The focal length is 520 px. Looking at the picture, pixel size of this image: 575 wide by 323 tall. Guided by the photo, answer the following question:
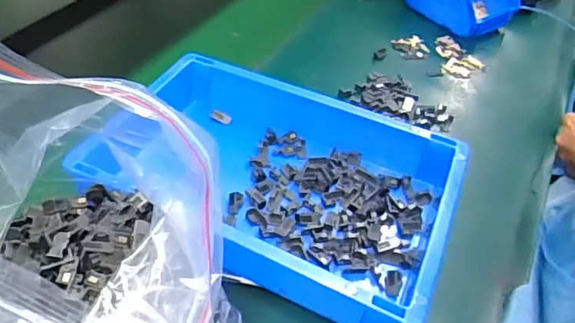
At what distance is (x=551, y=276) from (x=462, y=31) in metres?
0.356

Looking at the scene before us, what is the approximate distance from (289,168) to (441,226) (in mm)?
160

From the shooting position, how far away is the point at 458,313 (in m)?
0.460

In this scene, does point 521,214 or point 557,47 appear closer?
point 521,214

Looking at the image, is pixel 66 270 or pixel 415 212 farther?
pixel 415 212

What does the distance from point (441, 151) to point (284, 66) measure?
0.264 m

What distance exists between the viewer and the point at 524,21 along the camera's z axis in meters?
0.868

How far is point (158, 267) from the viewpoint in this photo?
12.70 inches

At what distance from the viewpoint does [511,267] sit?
502 mm

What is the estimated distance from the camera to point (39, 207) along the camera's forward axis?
0.365 m

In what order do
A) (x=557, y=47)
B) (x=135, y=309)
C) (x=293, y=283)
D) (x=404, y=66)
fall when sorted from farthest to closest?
(x=557, y=47) > (x=404, y=66) > (x=293, y=283) > (x=135, y=309)

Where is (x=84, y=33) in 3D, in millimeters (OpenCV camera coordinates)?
(-318, -201, 789)

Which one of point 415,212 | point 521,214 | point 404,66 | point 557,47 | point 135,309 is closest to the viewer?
point 135,309

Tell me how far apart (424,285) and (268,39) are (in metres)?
0.459

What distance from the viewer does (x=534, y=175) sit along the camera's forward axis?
23.09 inches

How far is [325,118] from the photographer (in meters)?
0.578

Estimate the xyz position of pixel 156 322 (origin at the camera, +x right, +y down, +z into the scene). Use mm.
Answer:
(-76, 92, 301)

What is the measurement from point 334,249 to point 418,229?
0.274 ft

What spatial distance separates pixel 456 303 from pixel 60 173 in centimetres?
35.5

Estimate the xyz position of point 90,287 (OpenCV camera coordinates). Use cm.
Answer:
(-12.3, 7.9, 32.3)

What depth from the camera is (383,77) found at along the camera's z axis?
26.71 inches

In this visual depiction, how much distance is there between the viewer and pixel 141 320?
0.985 ft
